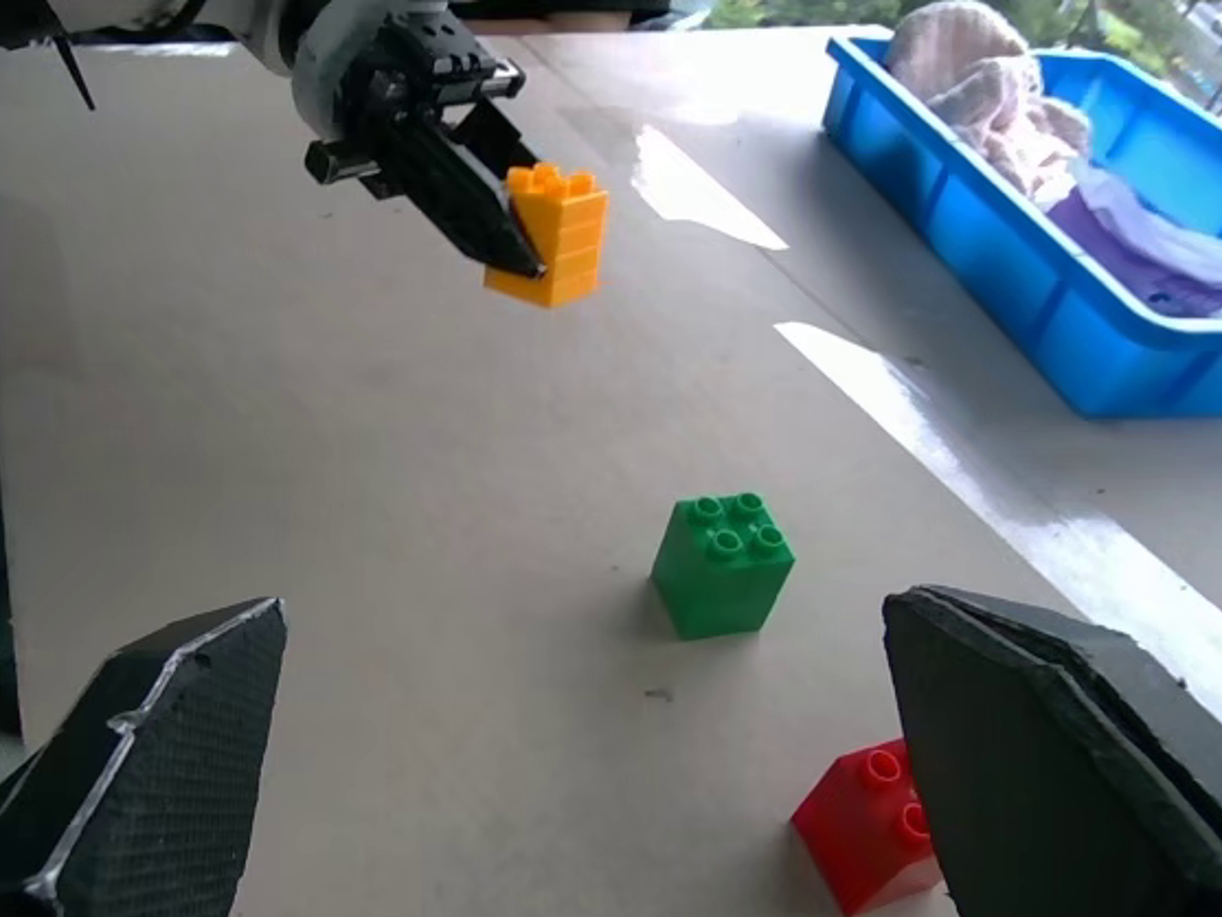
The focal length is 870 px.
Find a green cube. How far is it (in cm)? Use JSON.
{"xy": [722, 567], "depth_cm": 26.9}
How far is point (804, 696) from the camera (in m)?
0.28
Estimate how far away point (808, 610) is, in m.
0.30
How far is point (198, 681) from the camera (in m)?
0.08
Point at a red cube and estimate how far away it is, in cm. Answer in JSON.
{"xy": [878, 830], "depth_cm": 21.7}
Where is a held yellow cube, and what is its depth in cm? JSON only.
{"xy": [553, 233], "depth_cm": 28.4}
